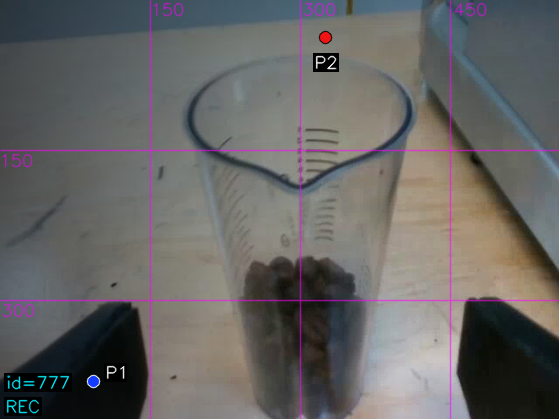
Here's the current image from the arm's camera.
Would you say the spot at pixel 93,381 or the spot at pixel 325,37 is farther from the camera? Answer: spot at pixel 325,37
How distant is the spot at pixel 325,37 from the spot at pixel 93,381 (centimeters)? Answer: 38.0
